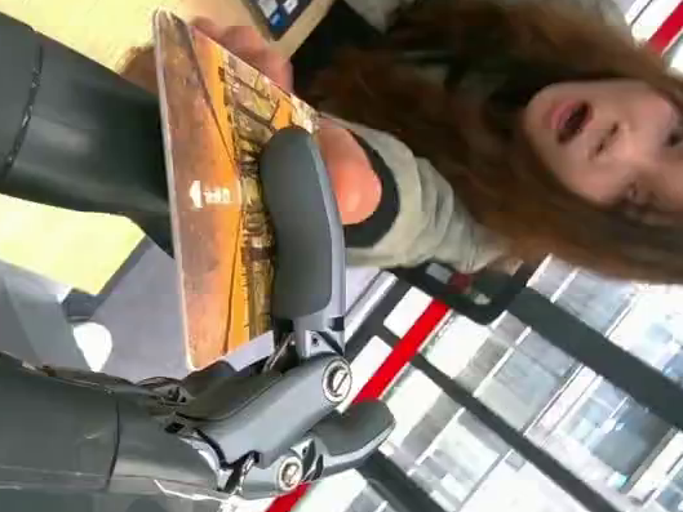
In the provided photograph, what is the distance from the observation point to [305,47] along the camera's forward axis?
27.17 inches

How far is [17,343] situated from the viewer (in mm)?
1268

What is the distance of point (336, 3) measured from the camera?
26.74 inches

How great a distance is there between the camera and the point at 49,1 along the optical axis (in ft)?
1.339

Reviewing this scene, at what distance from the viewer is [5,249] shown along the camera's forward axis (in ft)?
1.632

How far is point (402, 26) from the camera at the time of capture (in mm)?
684

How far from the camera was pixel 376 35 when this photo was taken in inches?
27.60

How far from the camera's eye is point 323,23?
27.00 inches

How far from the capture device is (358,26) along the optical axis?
691 mm
